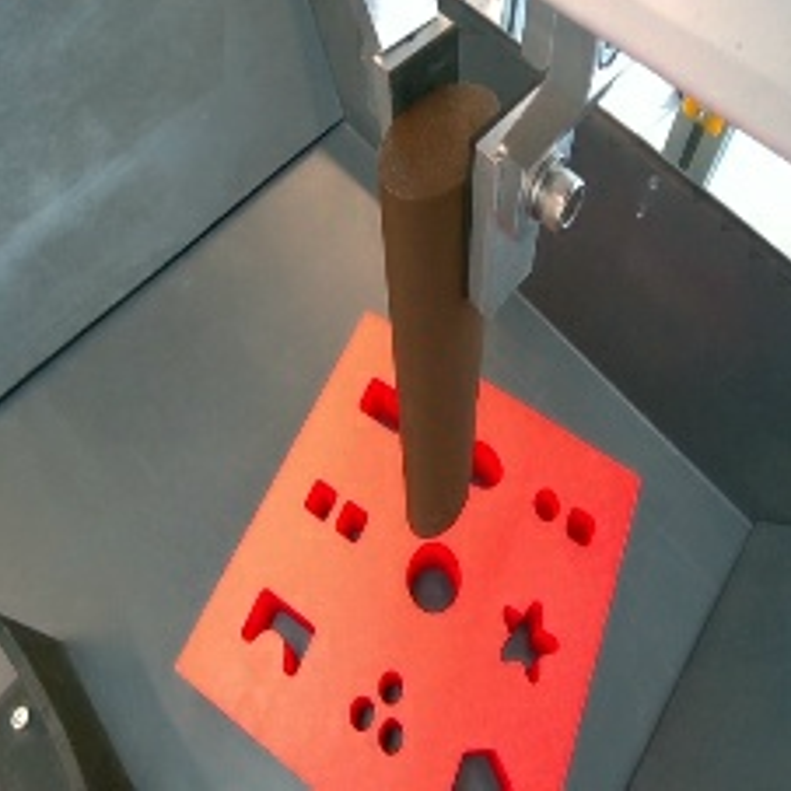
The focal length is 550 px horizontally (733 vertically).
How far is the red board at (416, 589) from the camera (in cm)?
33.9
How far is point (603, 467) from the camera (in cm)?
39.6
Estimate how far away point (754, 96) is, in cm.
6.5
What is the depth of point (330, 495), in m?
0.39
